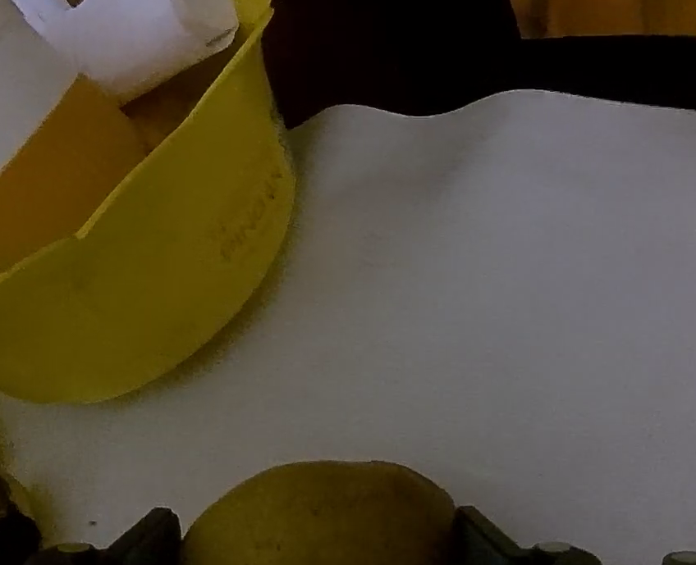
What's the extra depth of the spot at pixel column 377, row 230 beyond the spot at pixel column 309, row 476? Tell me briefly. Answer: By about 124 mm.
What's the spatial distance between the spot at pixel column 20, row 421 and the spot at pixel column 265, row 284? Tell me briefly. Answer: About 137 mm, straight-line.
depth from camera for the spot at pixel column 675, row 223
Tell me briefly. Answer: I'd estimate 197 mm.
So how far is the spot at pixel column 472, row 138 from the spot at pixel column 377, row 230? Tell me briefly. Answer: Roughly 63 mm.
